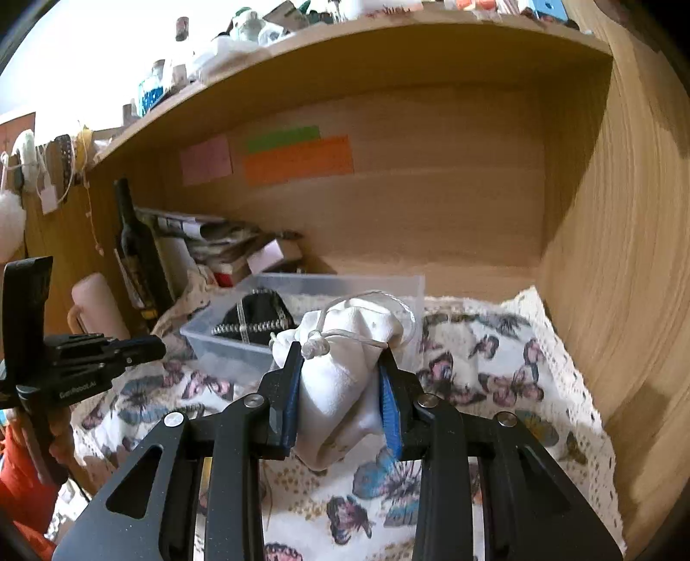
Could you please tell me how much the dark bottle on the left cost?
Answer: I'm sorry, but the photo doesn't show what the bottle cost.
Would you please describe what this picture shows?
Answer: A black two-jawed gripper holds a white cloth pouch in front of a clear plastic box on a butterfly-patterned cloth, inside a wooden nook with a dark bottle and a cluttered shelf above.
the white drawstring pouch at [340, 388] further than 4 cm from cam
True or false?
Answer: True.
Is it the spot at pixel [290, 429] or the butterfly tablecloth at [474, 358] that's farther from the camera?
Answer: The butterfly tablecloth at [474, 358].
Looking at this photo, what's the depth of the spot at pixel [277, 106]? (Unit: cm) No need to be exact.
Answer: 33 cm.
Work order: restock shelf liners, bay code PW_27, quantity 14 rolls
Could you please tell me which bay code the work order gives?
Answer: The bay code given is PW_27.
Give the depth of the spot at pixel [553, 256] relative to the camera. (Unit: cm) No need to be exact.
Answer: 27 cm.
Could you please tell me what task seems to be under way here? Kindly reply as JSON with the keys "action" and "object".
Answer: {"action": "holding up with a gripper", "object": "white cloth pouch"}
